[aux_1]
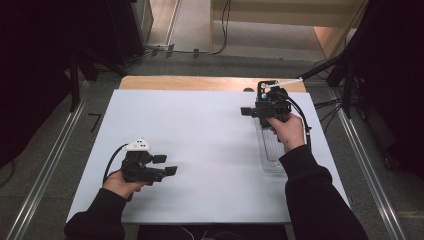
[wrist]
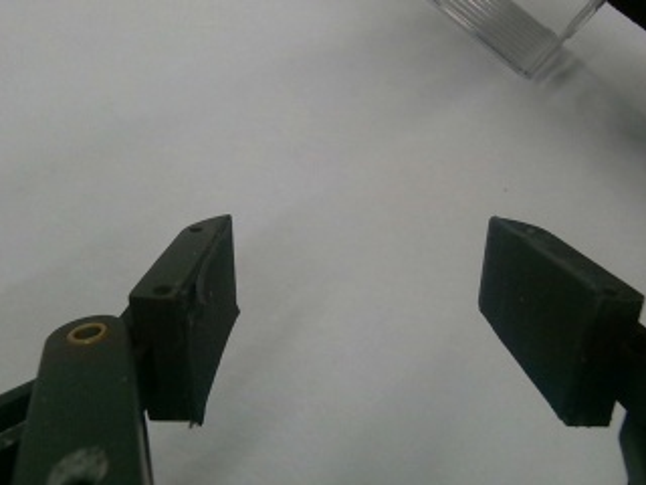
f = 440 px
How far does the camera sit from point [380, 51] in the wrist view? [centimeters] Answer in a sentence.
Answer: The distance from the camera to point [380, 51] in the wrist view is 27.7 centimetres.
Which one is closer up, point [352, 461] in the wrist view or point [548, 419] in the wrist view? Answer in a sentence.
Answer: When point [352, 461] in the wrist view and point [548, 419] in the wrist view are compared by distance to the camera, the closer is point [352, 461] in the wrist view.
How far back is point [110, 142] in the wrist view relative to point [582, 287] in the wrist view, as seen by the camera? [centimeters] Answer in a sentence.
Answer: Seen from the camera, point [110, 142] in the wrist view lies further off than point [582, 287] in the wrist view by about 10.6 centimetres.
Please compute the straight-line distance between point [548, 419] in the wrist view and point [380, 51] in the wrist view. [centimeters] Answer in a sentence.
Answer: Point [548, 419] in the wrist view and point [380, 51] in the wrist view sit about 22.4 centimetres from each other.
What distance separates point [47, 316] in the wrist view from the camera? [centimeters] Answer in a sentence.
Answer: From the lens, point [47, 316] in the wrist view is about 13.9 centimetres away.
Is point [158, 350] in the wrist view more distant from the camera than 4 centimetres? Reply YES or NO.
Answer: YES
